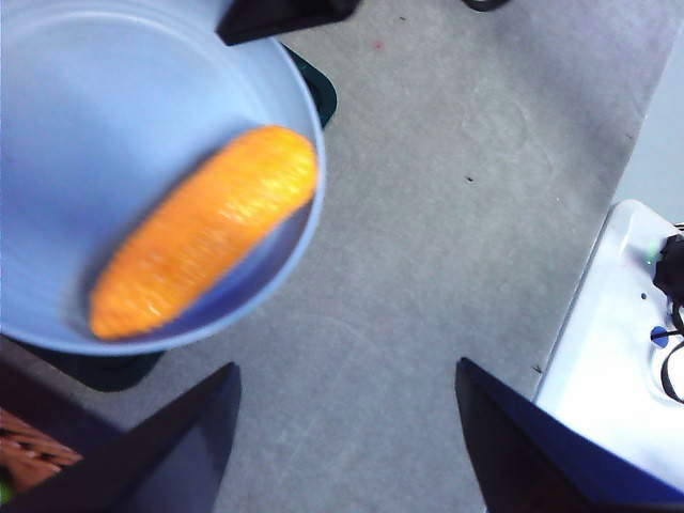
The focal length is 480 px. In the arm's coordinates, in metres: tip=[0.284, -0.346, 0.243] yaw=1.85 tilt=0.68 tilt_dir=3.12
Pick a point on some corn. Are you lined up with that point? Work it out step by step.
Corn: at (204, 229)
Spot straight below the gripper: (276, 390)
Error right in the picture ≈ -0.047 m
Error up in the picture ≈ 0.074 m
Picture right, in the arm's axes = (cos(yaw), sin(yaw)) = (cos(1.85), sin(1.85)) = (-0.276, 0.961)
Picture up, in the arm's axes = (-sin(yaw), cos(yaw)) = (-0.961, -0.276)
Move = error right × picture right + error up × picture up = -0.047 × (-0.276, 0.961) + 0.074 × (-0.961, -0.276) = (-0.058, -0.066) m
Goal = tip + move = (0.284, -0.346) + (-0.058, -0.066) = (0.226, -0.412) m
Distance to move = √((-0.058)² + (-0.066)²) = 0.088 m
Lined up (within 0.02 m)? 0.088 ≥ 0.02, so no
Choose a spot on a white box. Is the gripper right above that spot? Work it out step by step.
White box: at (615, 354)
Spot straight below the gripper: (276, 390)
Error right in the picture ≈ 0.281 m
Error up in the picture ≈ 0.031 m
Picture right, in the arm's axes = (cos(yaw), sin(yaw)) = (cos(1.85), sin(1.85)) = (-0.276, 0.961)
Picture up, in the arm's axes = (-sin(yaw), cos(yaw)) = (-0.961, -0.276)
Move = error right × picture right + error up × picture up = 0.281 × (-0.276, 0.961) + 0.031 × (-0.961, -0.276) = (-0.107, 0.261) m
Goal = tip + move = (0.284, -0.346) + (-0.107, 0.261) = (0.177, -0.085) m
Distance to move = √((-0.107)² + 0.261²) = 0.282 m
Lined up (within 0.02 m)? 0.282 ≥ 0.02, so no
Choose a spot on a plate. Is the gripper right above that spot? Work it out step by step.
Plate: at (97, 119)
Spot straight below the gripper: (276, 390)
Error right in the picture ≈ -0.100 m
Error up in the picture ≈ 0.126 m
Picture right, in the arm's axes = (cos(yaw), sin(yaw)) = (cos(1.85), sin(1.85)) = (-0.276, 0.961)
Picture up, in the arm's axes = (-sin(yaw), cos(yaw)) = (-0.961, -0.276)
Move = error right × picture right + error up × picture up = -0.100 × (-0.276, 0.961) + 0.126 × (-0.961, -0.276) = (-0.093, -0.131) m
Goal = tip + move = (0.284, -0.346) + (-0.093, -0.131) = (0.191, -0.477) m
Distance to move = √((-0.093)² + (-0.131)²) = 0.161 m
Lined up (within 0.02 m)? 0.161 ≥ 0.02, so no
